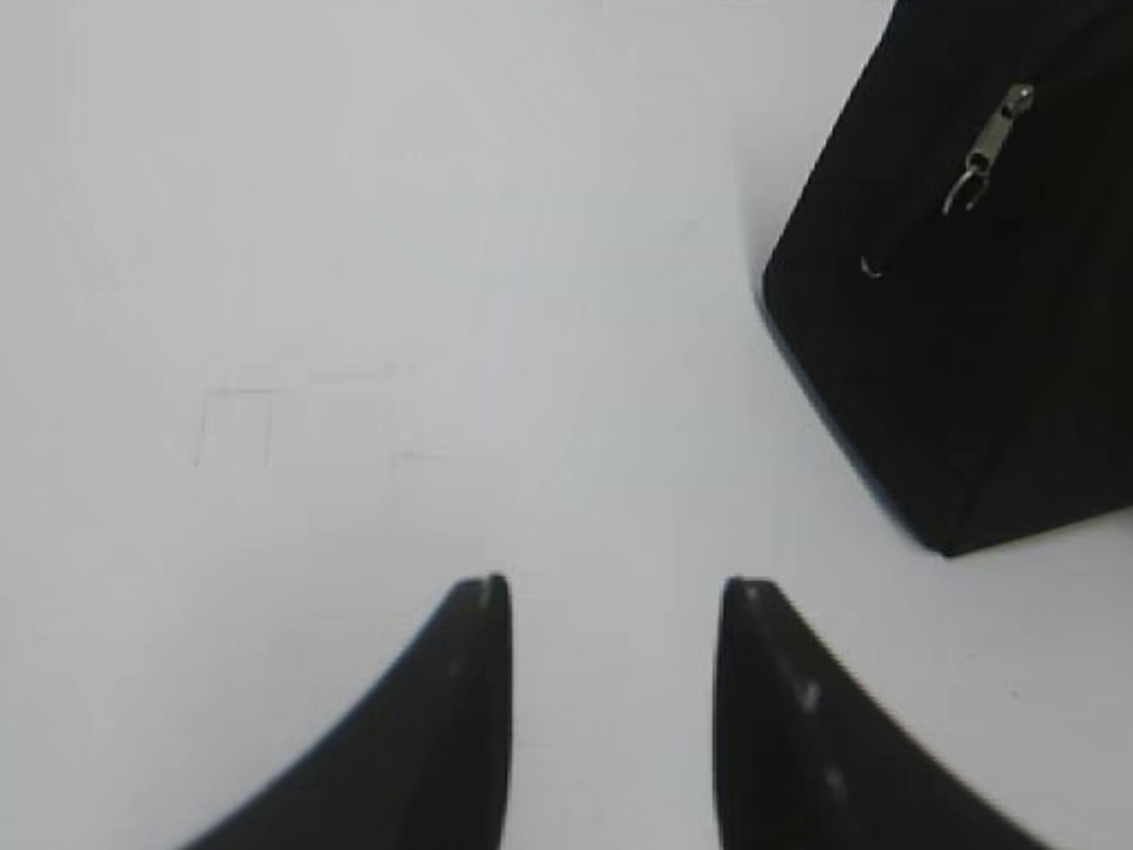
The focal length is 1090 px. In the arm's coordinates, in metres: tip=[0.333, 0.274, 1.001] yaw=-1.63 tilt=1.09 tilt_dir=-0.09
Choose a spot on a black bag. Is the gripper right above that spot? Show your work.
Black bag: pixel (1033, 277)
Where the gripper would land: below the image
Offset right in the image ≈ 0.144 m
Offset up in the image ≈ 0.203 m
Image right, in the arm's axes = (cos(yaw), sin(yaw)) = (cos(-1.63), sin(-1.63)) = (-0.059, -0.998)
Image up, in the arm's axes = (-sin(yaw), cos(yaw)) = (0.998, -0.059)
Move = offset right × image right + offset up × image up = 0.144 × (-0.059, -0.998) + 0.203 × (0.998, -0.059) = (0.194, -0.156) m
New position = tip + move = (0.333, 0.274) + (0.194, -0.156) = (0.527, 0.118) m
Length of the move = √(0.194² + (-0.156)²) = 0.249 m
Lined up (within 0.02 m)? 0.249 ≥ 0.02, so no
